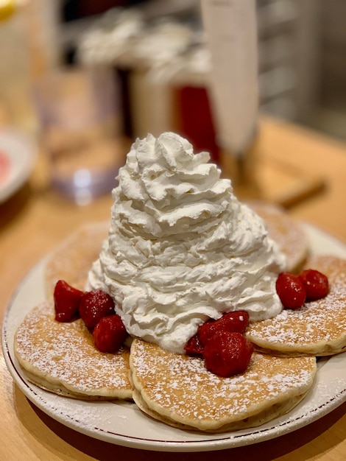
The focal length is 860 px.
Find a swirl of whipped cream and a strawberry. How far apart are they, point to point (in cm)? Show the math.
Swirl of whipped cream: at (182, 246), depth ≈ 51.6 cm
Strawberry: at (227, 353), depth ≈ 47.8 cm
Difference in the image plane ≈ 6.4 cm
Depth difference = 51.6 − 47.8 = 3.8 cm
Straight-line distance = √(difference in the image plane² + depth difference²) = √(6.4² + 3.8²) = 7.4 cm
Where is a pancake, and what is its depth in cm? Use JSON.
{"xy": [213, 392], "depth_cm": 47.1}
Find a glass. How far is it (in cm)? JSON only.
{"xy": [79, 130], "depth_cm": 82.7}
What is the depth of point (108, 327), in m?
0.51
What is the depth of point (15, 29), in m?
0.86
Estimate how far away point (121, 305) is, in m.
0.52
